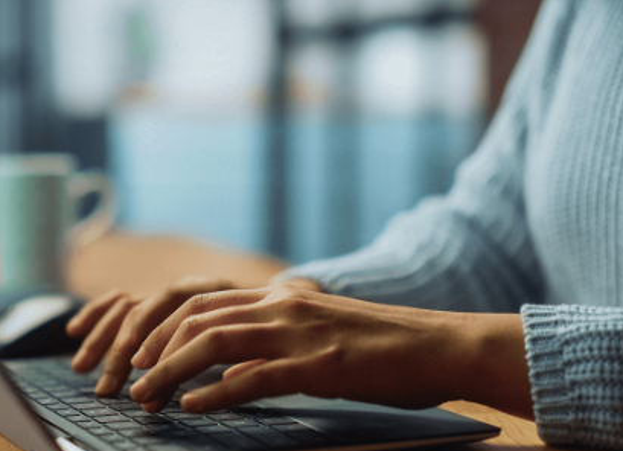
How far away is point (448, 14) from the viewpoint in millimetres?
3656

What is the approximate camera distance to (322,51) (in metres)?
3.49

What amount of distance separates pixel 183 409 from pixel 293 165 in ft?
9.92

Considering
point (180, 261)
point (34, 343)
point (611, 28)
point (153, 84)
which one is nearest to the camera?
point (34, 343)

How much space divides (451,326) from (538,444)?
0.09 meters

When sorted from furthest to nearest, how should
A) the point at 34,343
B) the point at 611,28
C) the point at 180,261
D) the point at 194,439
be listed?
1. the point at 180,261
2. the point at 611,28
3. the point at 34,343
4. the point at 194,439

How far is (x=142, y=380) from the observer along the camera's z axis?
19.5 inches

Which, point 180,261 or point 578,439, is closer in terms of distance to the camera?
point 578,439

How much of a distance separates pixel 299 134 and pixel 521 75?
2496mm

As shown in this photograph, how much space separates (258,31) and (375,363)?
304cm

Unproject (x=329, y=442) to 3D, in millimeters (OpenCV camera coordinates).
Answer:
(10, 117, 472)

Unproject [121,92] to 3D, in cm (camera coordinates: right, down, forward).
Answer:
(-74, -51, 338)

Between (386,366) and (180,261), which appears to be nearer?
(386,366)

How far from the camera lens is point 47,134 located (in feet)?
10.7

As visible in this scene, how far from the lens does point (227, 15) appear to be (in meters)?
3.42

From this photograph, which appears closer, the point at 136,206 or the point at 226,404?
the point at 226,404

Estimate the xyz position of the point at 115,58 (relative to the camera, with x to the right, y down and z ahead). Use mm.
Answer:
(-756, -641, 3368)

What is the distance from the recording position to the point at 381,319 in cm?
53

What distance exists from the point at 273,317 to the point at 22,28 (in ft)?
10.1

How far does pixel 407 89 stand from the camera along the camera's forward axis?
3.65 metres

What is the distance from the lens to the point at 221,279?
2.22 ft

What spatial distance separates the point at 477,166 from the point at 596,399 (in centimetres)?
53

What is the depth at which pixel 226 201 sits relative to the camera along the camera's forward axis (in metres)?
3.55
